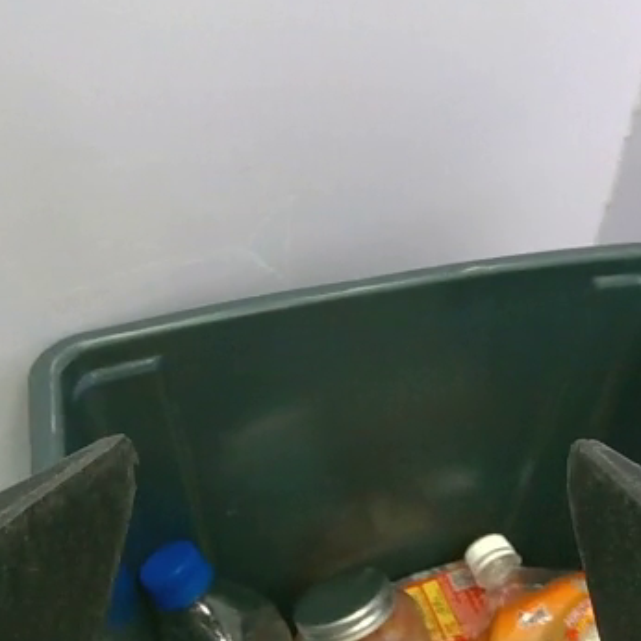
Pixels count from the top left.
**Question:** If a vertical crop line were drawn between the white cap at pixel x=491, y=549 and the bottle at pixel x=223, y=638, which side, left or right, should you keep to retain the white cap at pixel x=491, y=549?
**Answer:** Right.

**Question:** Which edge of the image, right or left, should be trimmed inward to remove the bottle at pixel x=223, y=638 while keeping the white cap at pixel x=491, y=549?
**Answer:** Left.

